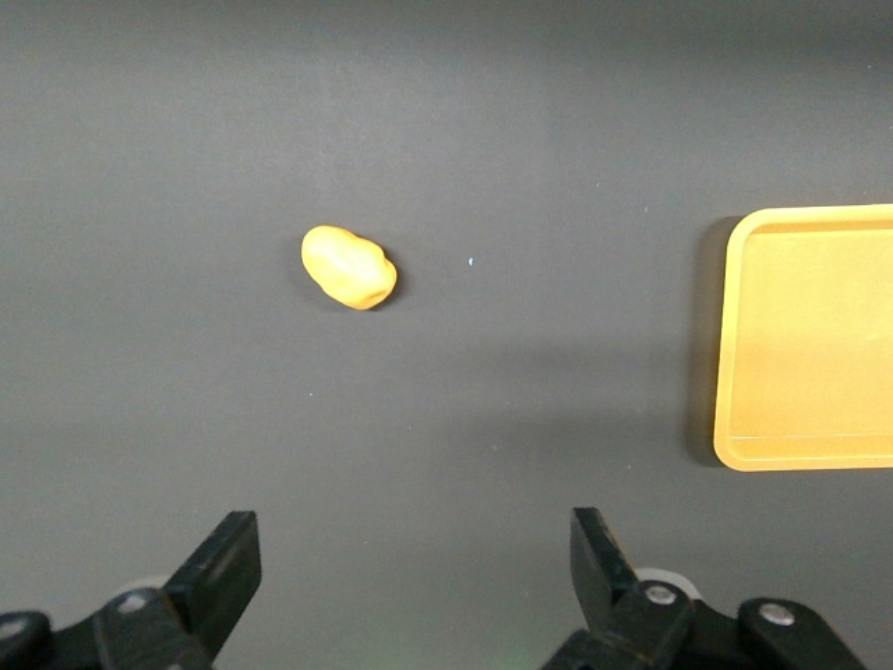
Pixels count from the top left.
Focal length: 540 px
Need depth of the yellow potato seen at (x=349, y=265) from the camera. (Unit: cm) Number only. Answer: 49.4
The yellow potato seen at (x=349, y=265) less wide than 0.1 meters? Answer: yep
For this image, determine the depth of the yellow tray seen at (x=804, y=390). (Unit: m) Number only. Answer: 0.557
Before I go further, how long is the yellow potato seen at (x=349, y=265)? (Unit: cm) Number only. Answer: 9.1
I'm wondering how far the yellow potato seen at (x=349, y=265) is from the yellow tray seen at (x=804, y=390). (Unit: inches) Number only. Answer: 18.9
